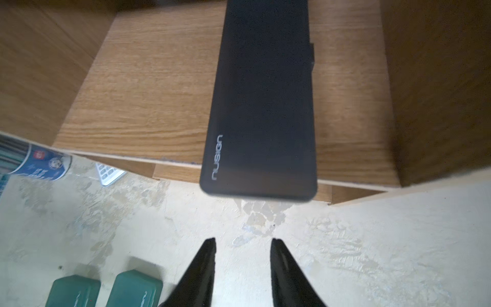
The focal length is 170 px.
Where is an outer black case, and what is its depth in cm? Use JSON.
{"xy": [259, 147], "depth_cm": 10.6}
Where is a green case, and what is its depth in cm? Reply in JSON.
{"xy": [137, 289], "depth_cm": 25.8}
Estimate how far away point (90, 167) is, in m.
0.383
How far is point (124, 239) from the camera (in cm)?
31.5
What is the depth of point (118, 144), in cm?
16.2
